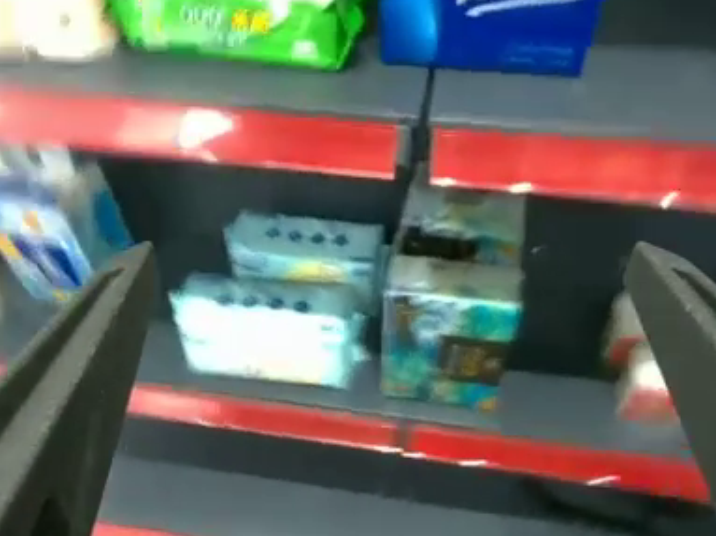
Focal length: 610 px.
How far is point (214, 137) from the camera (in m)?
0.453
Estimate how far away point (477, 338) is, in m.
0.629
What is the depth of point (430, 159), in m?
0.436
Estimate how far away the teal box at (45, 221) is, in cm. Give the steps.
True size ~ 16.0 cm
Edges: (0, 250), (106, 183)
Apparent size = sqrt((106 - 0)**2 + (250 - 183)**2) = 125 px
Depth = focal length * true size / apparent size = 610 * 16.0 / 125 = 78.1 cm
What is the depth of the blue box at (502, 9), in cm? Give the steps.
True size ~ 15.5 cm
Edges: (382, 9), (599, 9)
Apparent size = 599 - 382 = 217 px
Depth = focal length * true size / apparent size = 610 * 15.5 / 217 = 43.6 cm
